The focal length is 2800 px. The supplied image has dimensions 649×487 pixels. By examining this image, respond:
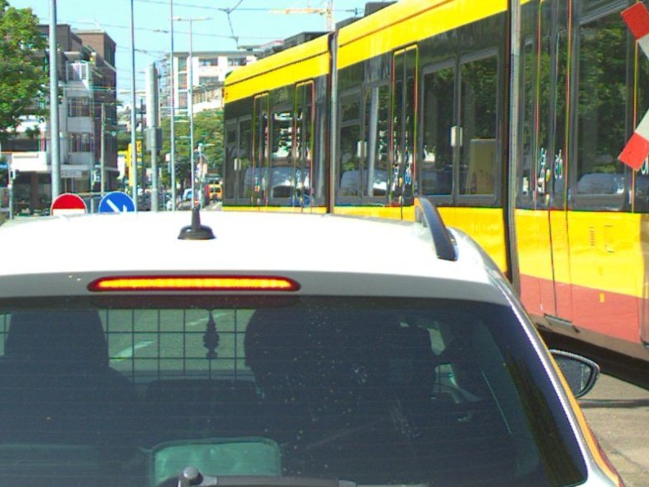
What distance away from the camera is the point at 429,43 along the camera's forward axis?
28247 mm

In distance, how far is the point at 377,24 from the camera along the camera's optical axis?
31.8 m

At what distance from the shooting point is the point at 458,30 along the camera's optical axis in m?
26.3

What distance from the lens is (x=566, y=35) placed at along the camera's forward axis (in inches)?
819

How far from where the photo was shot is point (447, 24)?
2708 cm

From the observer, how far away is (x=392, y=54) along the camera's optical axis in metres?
30.7

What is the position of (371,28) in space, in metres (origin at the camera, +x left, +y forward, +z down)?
(-0.54, 32.38, -2.47)

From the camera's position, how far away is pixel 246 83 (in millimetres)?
44402

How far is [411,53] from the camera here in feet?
96.0

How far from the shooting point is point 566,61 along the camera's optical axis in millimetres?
20838
